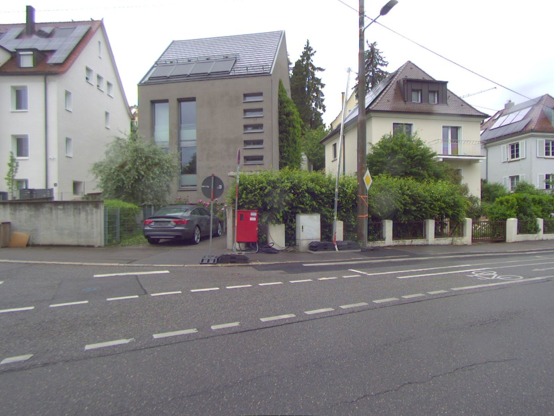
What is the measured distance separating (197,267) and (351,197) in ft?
22.0

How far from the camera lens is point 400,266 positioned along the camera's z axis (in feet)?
29.1

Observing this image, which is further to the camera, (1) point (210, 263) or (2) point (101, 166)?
(2) point (101, 166)

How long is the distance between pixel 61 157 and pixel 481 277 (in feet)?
80.3

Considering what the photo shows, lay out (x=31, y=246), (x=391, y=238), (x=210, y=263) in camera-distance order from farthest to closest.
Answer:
(x=391, y=238), (x=31, y=246), (x=210, y=263)

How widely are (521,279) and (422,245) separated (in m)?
6.08

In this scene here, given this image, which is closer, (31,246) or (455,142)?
(31,246)

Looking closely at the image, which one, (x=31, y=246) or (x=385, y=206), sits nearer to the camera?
(x=31, y=246)

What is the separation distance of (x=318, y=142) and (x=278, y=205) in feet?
100

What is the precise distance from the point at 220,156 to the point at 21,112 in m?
14.0

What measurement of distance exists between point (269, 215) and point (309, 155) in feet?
95.5

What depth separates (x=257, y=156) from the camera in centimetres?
1879

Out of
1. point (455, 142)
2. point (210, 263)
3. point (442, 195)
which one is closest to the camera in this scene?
point (210, 263)

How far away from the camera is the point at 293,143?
76.0 feet

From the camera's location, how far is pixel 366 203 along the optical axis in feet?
42.5

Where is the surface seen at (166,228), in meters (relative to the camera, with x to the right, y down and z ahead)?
(-3.79, 0.69, 11.68)

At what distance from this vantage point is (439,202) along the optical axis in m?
14.8

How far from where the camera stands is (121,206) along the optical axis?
12.9 meters

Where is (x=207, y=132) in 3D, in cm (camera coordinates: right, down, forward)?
(-384, -401, 1894)

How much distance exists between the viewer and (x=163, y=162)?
49.6 ft

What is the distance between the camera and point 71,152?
23.5 metres

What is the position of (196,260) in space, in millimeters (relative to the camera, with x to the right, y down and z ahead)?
(-2069, 1285, 8746)

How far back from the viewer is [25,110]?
2207 cm
